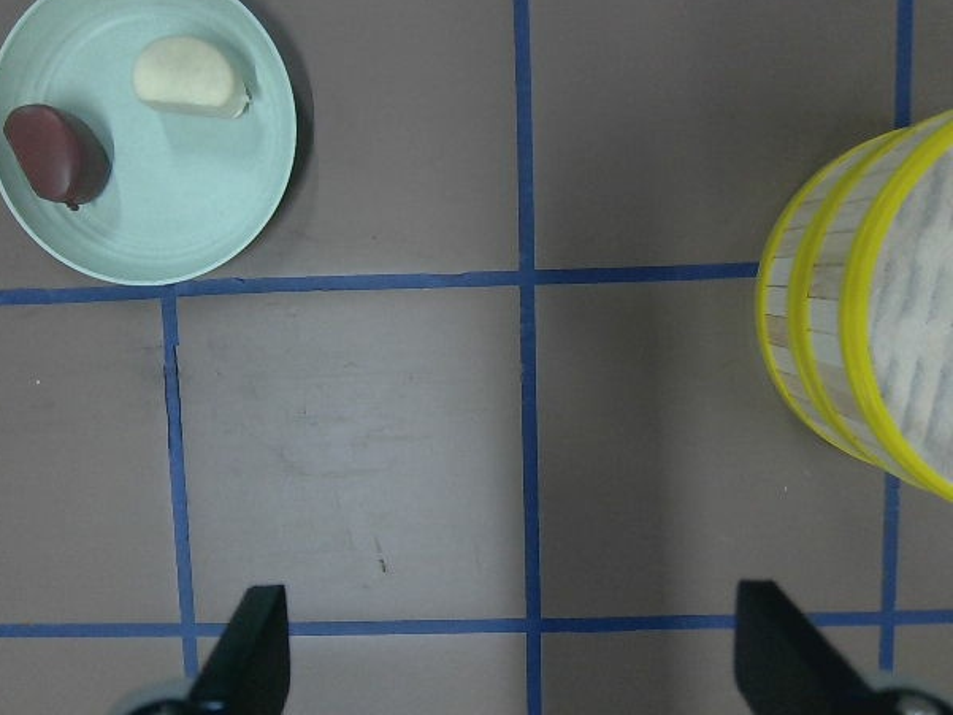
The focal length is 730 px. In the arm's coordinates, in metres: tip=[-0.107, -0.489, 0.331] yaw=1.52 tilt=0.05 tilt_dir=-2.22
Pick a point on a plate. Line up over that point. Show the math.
Plate: at (197, 184)
Going straight down, the gripper lands at: (489, 384)
Error right in the picture: about -0.191 m
Error up in the picture: about 0.134 m
Picture right, in the arm's axes = (cos(yaw), sin(yaw)) = (cos(1.52), sin(1.52)) = (0.051, 0.999)
Picture up, in the arm's axes = (-sin(yaw), cos(yaw)) = (-0.999, 0.051)
Move = error right * picture right + error up * picture up = -0.191 * (0.051, 0.999) + 0.134 * (-0.999, 0.051) = (-0.144, -0.184) m
Goal = tip + move = (-0.107, -0.489) + (-0.144, -0.184) = (-0.251, -0.673) m
Distance to move = sqrt((-0.144)^2 + (-0.184)^2) = 0.234 m
Lined up before moving (within 0.02 m)? 0.234 >= 0.02, so no
